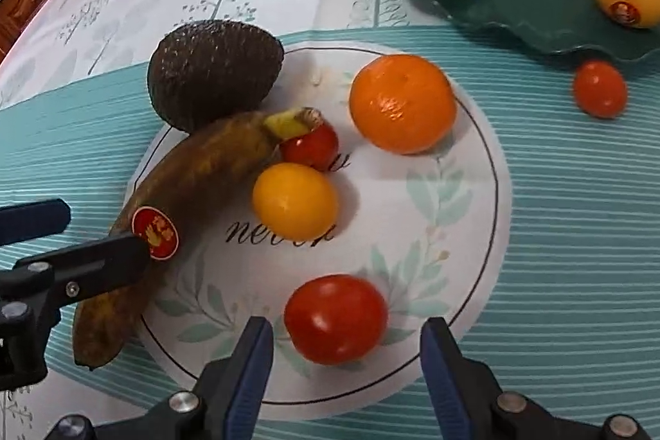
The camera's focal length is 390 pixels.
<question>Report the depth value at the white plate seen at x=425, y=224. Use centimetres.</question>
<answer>That's 16.4 centimetres.</answer>
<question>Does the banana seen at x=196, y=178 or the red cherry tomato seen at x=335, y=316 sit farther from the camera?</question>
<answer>The banana is further away.</answer>
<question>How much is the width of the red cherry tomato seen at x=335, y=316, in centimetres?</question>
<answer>Just about 3.6 centimetres.</answer>
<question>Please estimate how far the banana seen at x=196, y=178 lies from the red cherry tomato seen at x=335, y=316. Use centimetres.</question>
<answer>Looks like 8.2 centimetres.</answer>
